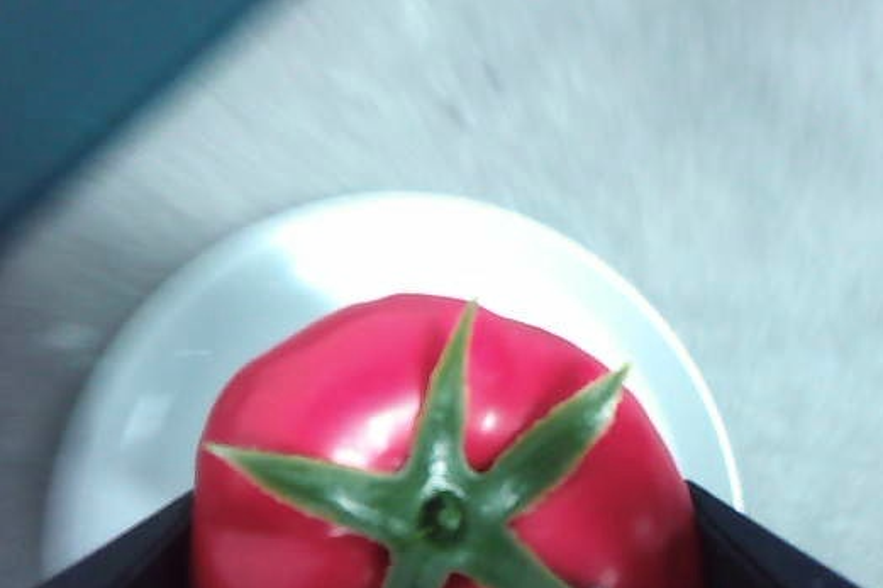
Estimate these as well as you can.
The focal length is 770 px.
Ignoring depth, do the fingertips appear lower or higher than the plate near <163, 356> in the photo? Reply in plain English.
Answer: In the photo, the fingertips appear lower than the plate near <163, 356>.
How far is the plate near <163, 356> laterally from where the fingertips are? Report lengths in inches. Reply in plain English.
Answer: Centering the tool tip on the plate near <163, 356> calls for a sideways translation of 3.2in to the left.
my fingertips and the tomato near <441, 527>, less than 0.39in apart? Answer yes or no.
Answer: no
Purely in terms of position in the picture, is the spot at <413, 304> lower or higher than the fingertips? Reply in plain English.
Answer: The spot at <413, 304> is higher in the picture.
